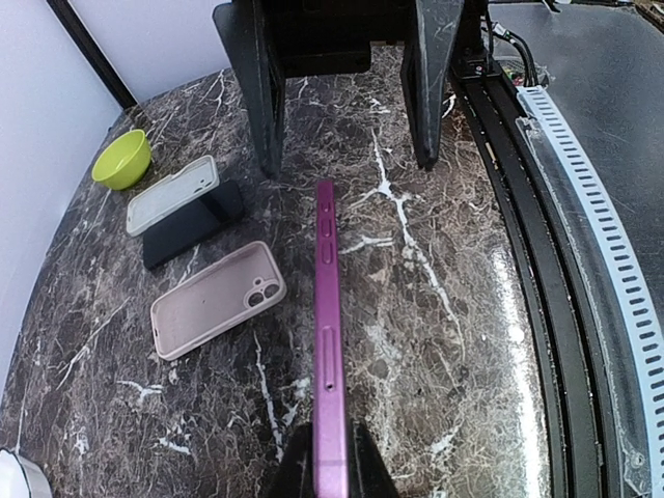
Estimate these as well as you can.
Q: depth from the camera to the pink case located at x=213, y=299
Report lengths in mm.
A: 348 mm.
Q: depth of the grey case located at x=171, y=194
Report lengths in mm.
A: 463 mm.
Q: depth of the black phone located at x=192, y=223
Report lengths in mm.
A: 412 mm.
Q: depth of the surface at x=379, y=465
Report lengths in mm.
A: 68 mm.
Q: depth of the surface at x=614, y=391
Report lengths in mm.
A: 196 mm.
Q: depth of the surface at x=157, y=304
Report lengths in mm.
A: 366 mm.
